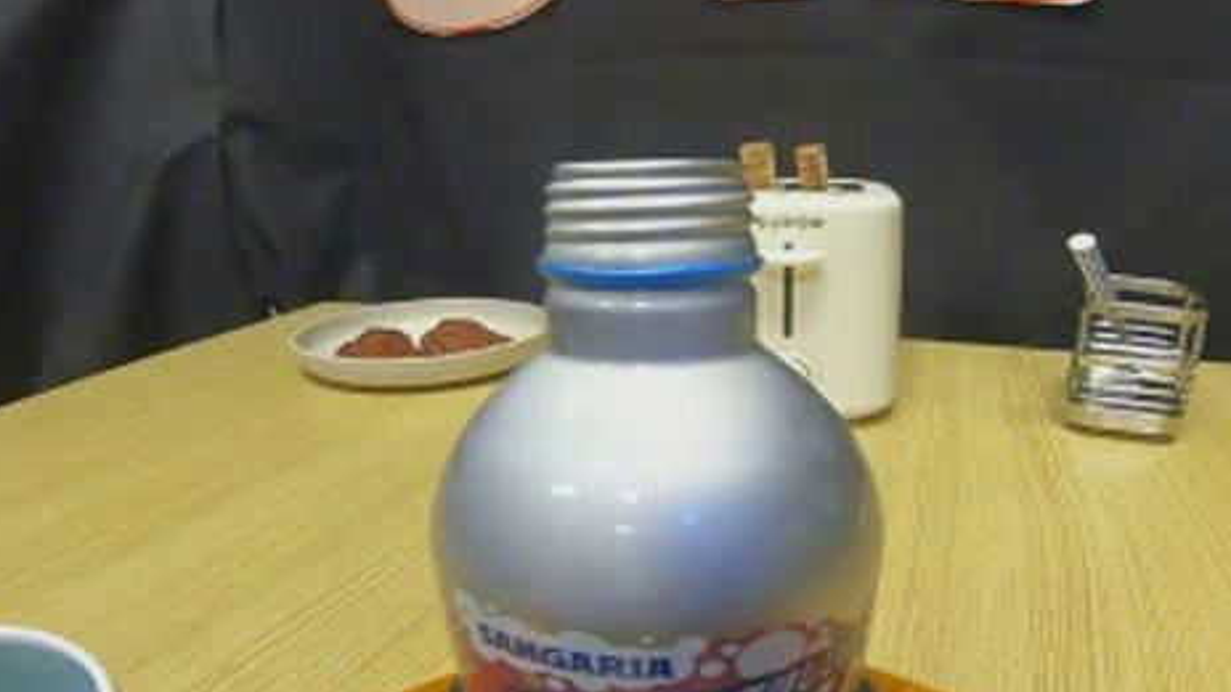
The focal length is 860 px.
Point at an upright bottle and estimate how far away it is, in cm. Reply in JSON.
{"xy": [656, 544], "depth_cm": 10.1}
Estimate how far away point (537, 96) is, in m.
0.873
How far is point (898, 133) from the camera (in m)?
0.734
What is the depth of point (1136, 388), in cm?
48.2
